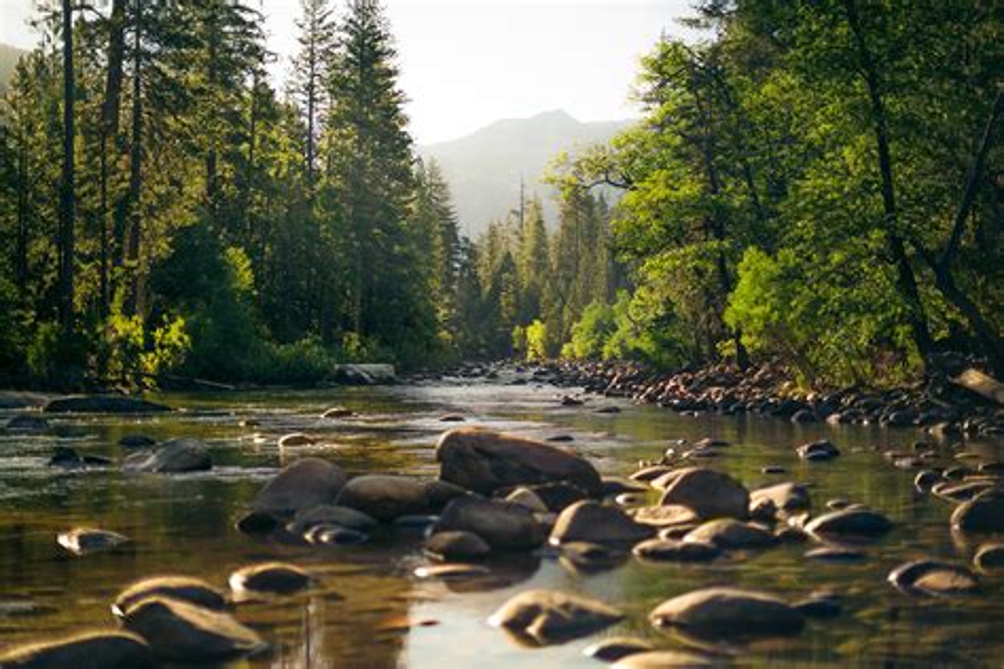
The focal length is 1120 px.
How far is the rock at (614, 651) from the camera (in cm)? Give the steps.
Opposite edges: (583, 652), (653, 646)
True size ≈ 35.9 cm
Size in the image = √((653 − 583)² + (652 − 646)²) = 70 px
Distance from the camera = focal length × true size ÷ size in the image = 1120 × 35.9 ÷ 70 = 574.4 cm
